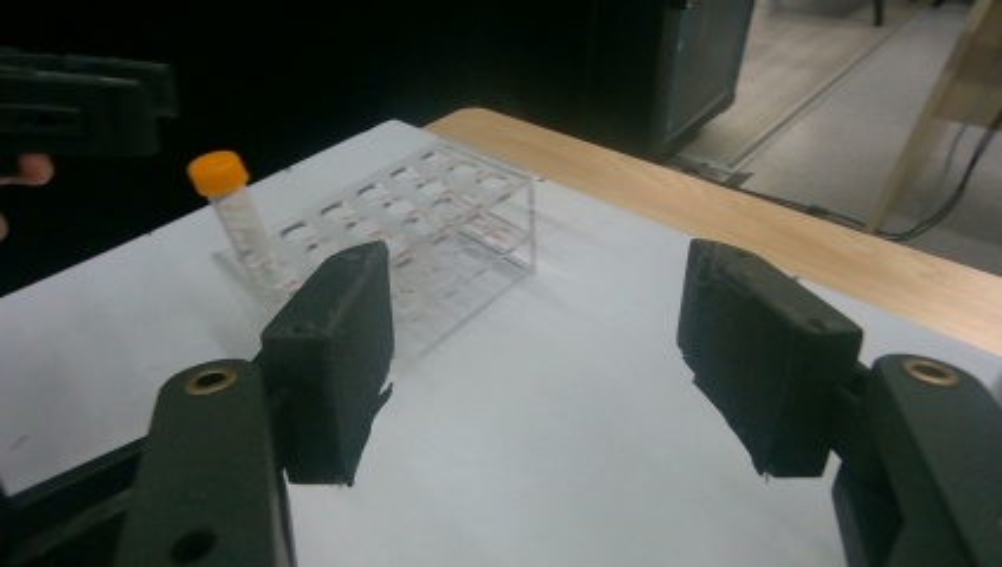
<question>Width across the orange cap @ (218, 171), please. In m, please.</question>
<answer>The real-world width of the orange cap @ (218, 171) is close to 0.02 metres.</answer>
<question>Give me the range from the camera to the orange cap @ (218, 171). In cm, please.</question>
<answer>Relative to the camera, the orange cap @ (218, 171) sits at a depth of 22 centimetres.</answer>
